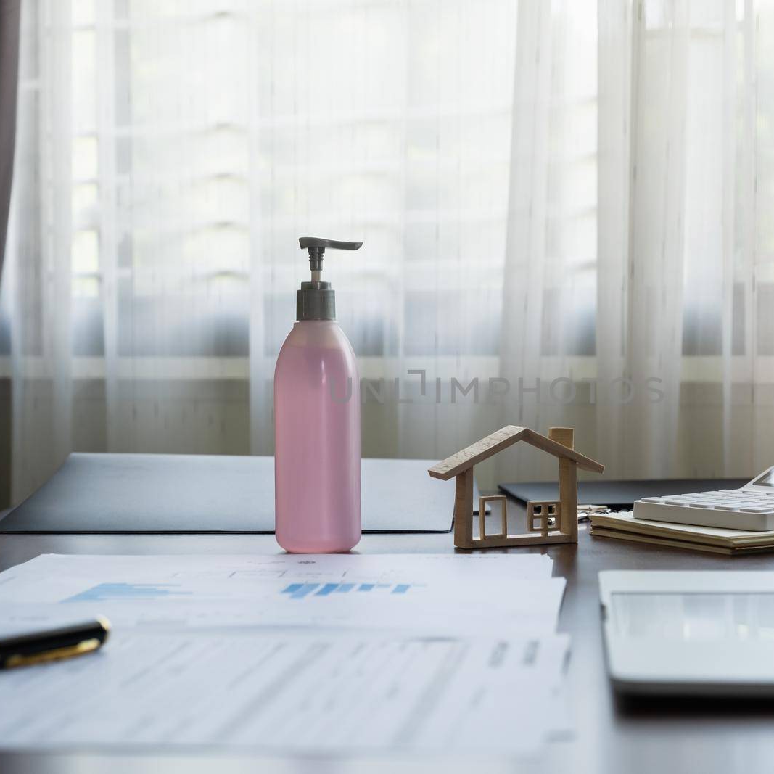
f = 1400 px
Comparing the real dimensions of the pink sanitizer bottle and the pump nozzle at [317, 288], the bigger is the pink sanitizer bottle.
The pink sanitizer bottle has a width of 46 millimeters.
